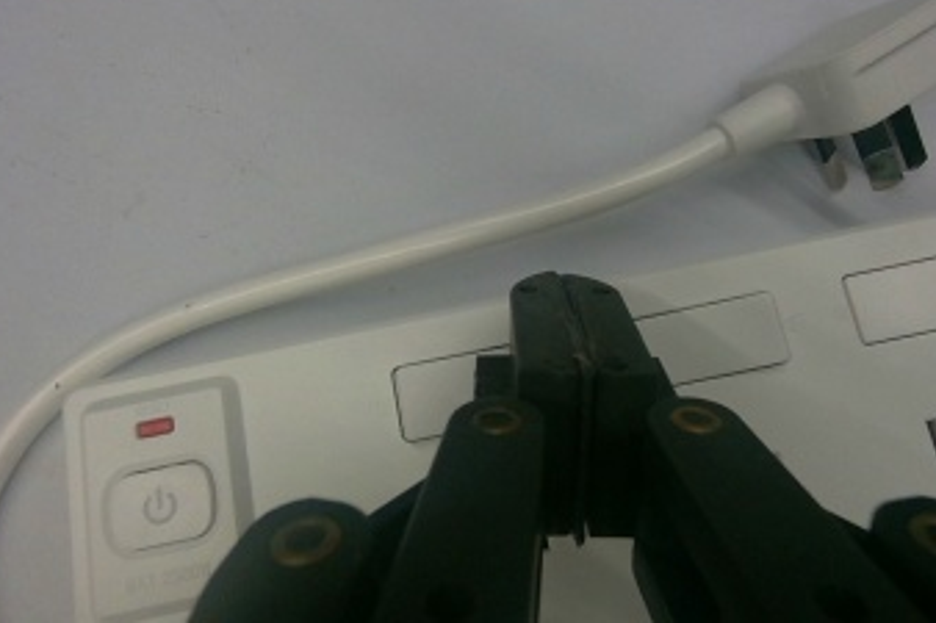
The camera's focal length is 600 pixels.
Horizontal move in the image needed to bring the white plastic power strip to the power button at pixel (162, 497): left.
Sliding the white plastic power strip over to the plug would move it in the image in this vertical direction: up.
Taking the power button as reference, the plug appears on the right side in the photo.
In image terms, the vertical direction the power button must move to reach the white plastic power strip is up.
